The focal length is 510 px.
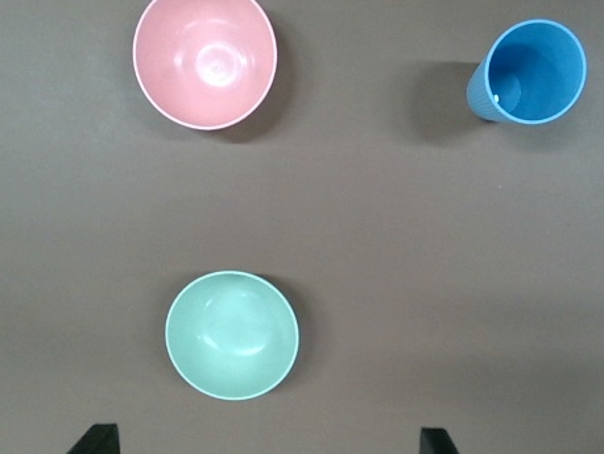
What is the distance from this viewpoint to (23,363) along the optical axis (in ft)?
1.90

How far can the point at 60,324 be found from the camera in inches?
22.51

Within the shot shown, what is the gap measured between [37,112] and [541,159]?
20.94 inches

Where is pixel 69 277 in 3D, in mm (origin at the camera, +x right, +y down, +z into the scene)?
(-259, 57, 566)

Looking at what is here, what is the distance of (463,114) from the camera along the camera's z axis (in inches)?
20.77

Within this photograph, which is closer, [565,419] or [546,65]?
[546,65]

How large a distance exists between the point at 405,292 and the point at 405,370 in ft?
0.29

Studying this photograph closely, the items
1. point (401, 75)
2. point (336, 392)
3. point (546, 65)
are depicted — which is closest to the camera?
point (546, 65)

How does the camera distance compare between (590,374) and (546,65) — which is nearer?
(546,65)

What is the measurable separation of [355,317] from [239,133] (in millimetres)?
232

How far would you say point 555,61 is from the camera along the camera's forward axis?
1.480ft

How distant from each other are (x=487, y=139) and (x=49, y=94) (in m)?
0.46

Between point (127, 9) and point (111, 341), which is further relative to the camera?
point (111, 341)

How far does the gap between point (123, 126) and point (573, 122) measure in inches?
18.40

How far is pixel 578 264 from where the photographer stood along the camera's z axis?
537 mm

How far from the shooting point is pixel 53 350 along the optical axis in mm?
576

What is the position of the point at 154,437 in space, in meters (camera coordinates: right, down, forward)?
(-0.171, 0.245, 0.581)

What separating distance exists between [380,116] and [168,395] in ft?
1.27

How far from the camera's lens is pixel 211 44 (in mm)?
523

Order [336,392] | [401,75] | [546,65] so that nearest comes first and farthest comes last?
[546,65]
[401,75]
[336,392]

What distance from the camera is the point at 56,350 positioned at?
0.57 m

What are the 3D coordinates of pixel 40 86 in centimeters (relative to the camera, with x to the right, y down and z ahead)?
(-27.6, -14.8, 54.6)

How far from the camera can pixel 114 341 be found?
57.1 centimetres
